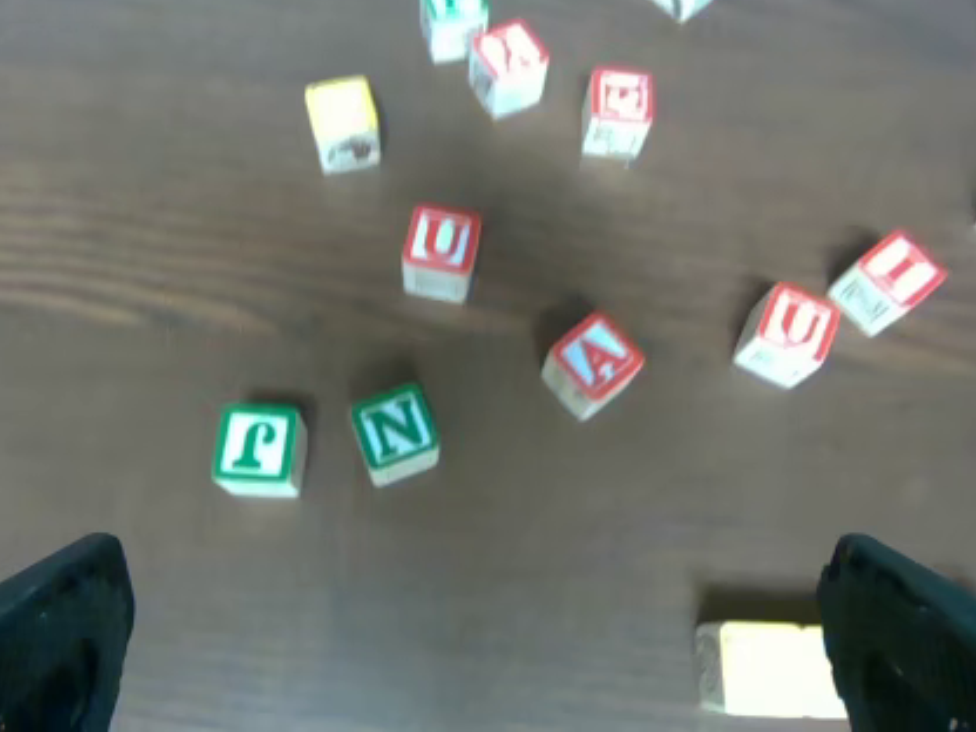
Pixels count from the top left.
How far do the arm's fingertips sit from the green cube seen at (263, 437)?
218 mm

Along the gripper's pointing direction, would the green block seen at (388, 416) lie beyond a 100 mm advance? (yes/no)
yes

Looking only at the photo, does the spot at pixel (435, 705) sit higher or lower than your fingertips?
lower

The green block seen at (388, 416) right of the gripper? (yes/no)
no

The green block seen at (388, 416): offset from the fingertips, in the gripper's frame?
32 mm left; 99 mm down; 183 mm forward

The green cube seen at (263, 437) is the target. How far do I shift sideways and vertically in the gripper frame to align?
80 mm left; 103 mm down

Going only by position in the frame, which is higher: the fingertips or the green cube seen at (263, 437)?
the green cube seen at (263, 437)

